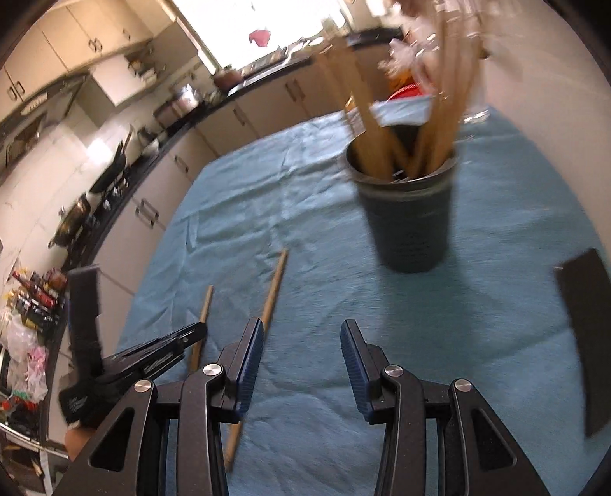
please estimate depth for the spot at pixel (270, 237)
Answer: 29.2cm.
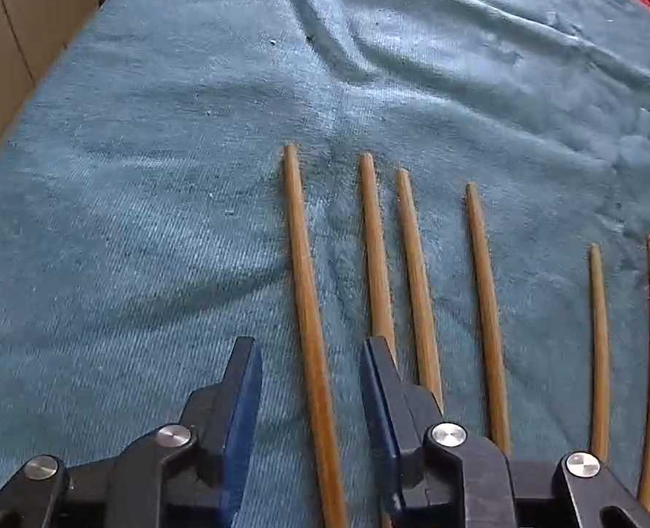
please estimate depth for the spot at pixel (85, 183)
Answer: 15.3cm.
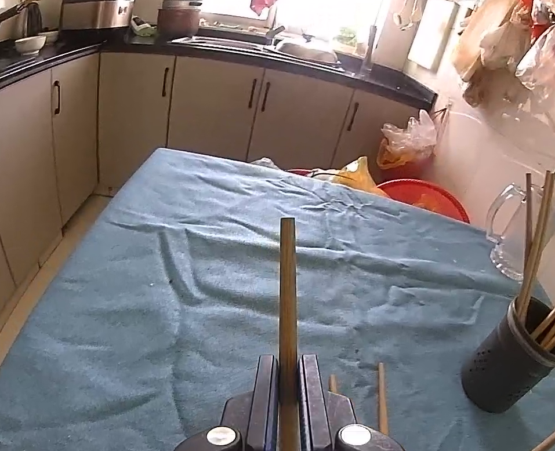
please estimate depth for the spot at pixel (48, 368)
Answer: 22.2cm.
